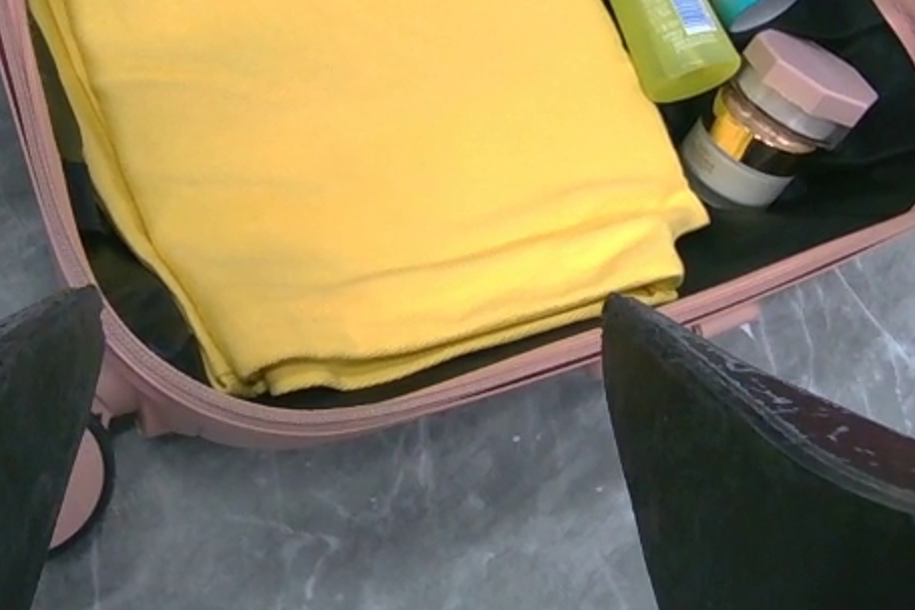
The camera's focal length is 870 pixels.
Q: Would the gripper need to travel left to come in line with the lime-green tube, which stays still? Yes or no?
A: No
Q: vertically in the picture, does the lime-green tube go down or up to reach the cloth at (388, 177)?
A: Down
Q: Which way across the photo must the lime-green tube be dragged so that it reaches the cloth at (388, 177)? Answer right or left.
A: Left
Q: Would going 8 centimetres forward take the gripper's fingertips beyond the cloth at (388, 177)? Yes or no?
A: No
